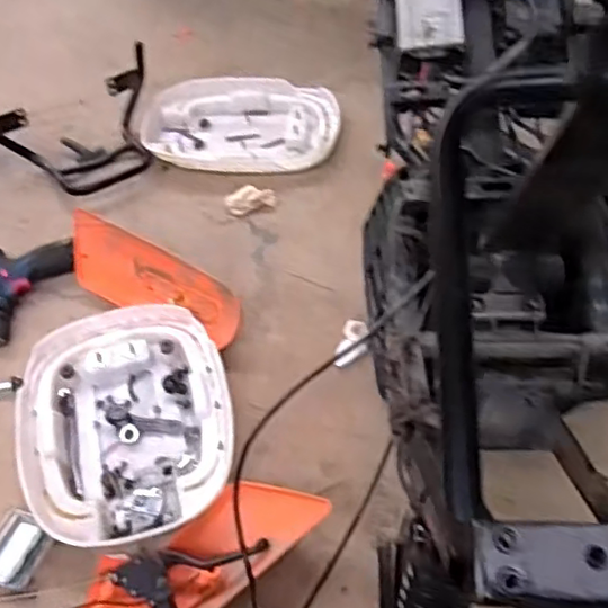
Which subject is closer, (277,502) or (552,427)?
(552,427)

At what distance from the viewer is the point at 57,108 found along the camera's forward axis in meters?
1.531

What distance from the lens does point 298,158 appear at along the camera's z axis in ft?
4.363

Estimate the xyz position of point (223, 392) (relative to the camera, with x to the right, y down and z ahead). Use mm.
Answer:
(-108, 119, 928)

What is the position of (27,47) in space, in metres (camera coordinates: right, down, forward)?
(-0.687, -0.635, 1.722)

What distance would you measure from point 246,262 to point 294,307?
13.2 cm

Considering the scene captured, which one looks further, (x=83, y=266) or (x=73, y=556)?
(x=83, y=266)

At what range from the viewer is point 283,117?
1.423m

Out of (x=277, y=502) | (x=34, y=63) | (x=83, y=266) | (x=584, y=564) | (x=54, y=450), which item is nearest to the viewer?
(x=584, y=564)

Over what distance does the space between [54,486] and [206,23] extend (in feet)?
4.645

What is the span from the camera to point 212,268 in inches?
45.46

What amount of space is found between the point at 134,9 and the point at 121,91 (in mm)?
598

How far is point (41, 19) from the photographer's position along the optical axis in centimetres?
186.0

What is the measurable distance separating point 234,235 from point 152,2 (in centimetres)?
103.5

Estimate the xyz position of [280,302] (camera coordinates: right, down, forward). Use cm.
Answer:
(-3.7, -0.2, 109.6)

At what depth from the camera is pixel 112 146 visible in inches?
54.91

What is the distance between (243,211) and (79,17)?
3.250 feet

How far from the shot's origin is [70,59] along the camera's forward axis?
5.483 ft

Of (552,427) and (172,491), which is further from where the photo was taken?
(172,491)

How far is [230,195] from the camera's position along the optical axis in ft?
4.097

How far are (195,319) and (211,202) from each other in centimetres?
30.7

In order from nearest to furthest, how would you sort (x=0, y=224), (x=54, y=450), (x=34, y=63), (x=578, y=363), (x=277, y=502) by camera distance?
1. (x=578, y=363)
2. (x=277, y=502)
3. (x=54, y=450)
4. (x=0, y=224)
5. (x=34, y=63)

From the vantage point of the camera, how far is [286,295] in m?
1.105
